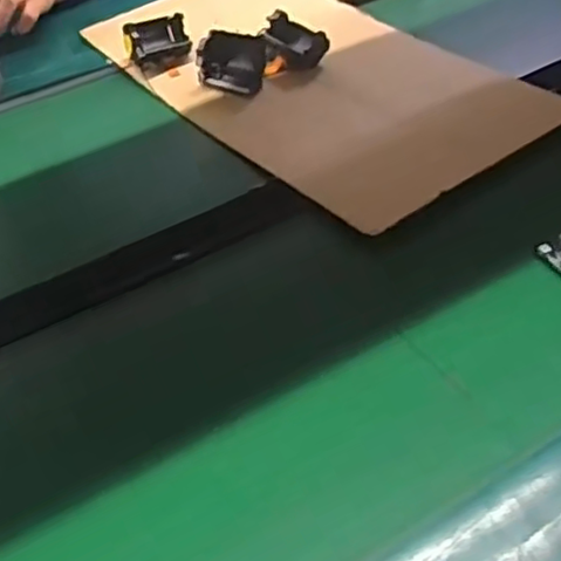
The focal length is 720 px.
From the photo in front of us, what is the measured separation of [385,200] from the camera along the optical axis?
0.649m

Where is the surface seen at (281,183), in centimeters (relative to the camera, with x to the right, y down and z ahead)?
(-0.1, -8.7, 66.6)

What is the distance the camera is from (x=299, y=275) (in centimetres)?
67.0

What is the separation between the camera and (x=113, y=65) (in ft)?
2.779

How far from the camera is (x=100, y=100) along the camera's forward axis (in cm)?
81.2

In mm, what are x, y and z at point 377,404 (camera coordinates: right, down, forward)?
(66, 88, 501)

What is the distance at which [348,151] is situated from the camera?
2.282ft

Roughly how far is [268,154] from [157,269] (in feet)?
0.521

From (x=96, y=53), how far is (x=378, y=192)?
1.399ft

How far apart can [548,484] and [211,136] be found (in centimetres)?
46.5

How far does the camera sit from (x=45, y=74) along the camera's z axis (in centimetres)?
85.8

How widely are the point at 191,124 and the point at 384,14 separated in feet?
1.393

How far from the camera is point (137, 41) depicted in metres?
0.825

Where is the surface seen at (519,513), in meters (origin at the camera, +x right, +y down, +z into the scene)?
(0.143, 0.142, 0.435)

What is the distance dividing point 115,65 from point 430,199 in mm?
416

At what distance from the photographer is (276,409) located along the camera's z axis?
0.512 m

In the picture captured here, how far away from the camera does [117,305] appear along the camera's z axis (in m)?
0.664
